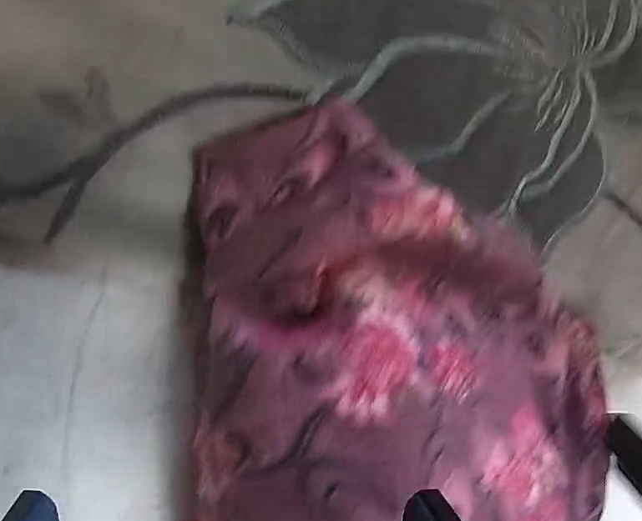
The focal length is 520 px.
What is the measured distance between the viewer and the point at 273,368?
14.6cm

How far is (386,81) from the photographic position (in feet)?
0.461

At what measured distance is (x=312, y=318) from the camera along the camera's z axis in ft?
0.500

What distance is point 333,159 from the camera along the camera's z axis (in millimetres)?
151

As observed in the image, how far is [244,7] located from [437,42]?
0.178ft

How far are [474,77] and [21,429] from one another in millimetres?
175

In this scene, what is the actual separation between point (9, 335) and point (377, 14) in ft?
0.482

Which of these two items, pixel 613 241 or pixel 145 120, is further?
pixel 613 241

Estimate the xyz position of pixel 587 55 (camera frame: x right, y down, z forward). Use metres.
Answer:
(0.090, -0.072, 0.146)

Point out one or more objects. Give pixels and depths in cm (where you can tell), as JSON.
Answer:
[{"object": "pillow", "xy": [129, 22], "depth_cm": 11.4}, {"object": "garment", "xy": [380, 480]}]

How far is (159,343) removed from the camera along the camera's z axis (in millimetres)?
169

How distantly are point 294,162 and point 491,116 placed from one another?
0.064 metres

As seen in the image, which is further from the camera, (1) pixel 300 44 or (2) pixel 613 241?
(2) pixel 613 241

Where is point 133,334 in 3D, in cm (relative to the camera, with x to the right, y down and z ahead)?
(-6.4, 2.4, 16.6)

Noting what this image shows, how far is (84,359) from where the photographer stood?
0.501 feet

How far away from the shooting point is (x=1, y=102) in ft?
0.374

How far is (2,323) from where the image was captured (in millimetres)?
142
